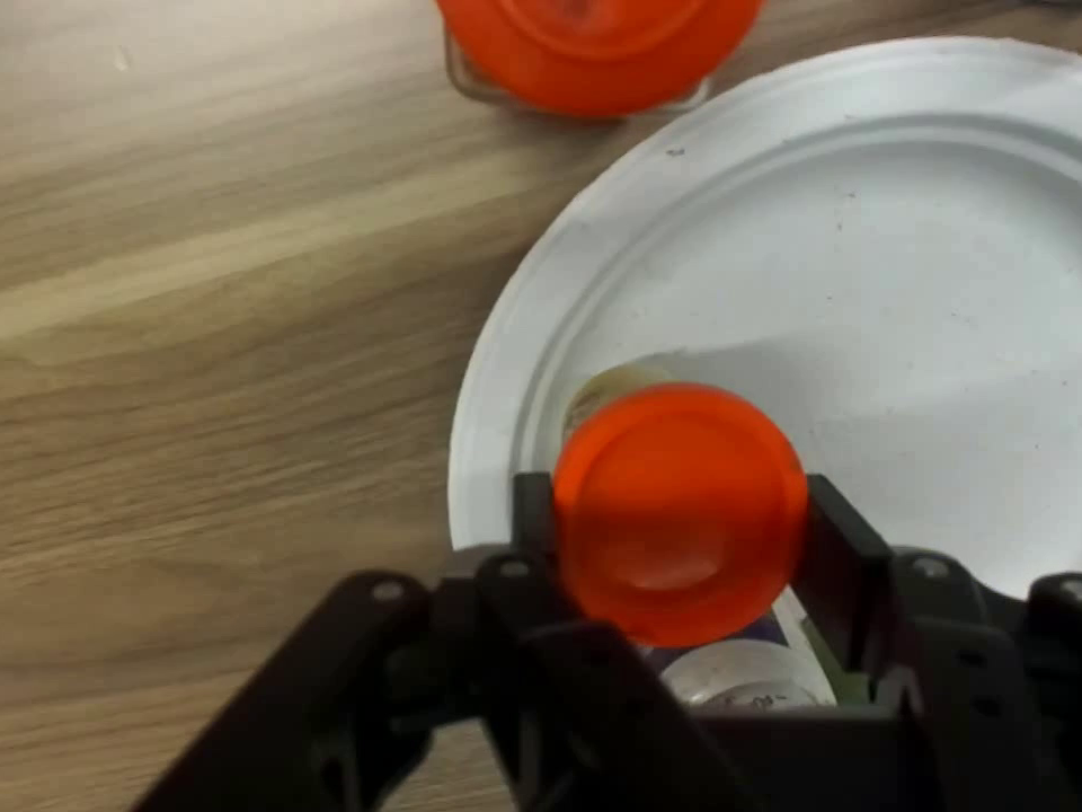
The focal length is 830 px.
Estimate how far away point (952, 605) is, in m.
0.115
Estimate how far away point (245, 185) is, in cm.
21.3
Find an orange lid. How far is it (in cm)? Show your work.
Location: (676, 543)
Endpoints: (554, 485), (801, 547)
Span in pixels = sqrt((801 - 554)^2 + (547 - 485)^2) = 255 px
Actual span: about 4.8 cm
Distance from the camera = focal length * actual span / span in pixels = 830 * 4.8 / 255 = 15.6 cm
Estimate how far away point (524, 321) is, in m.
0.202
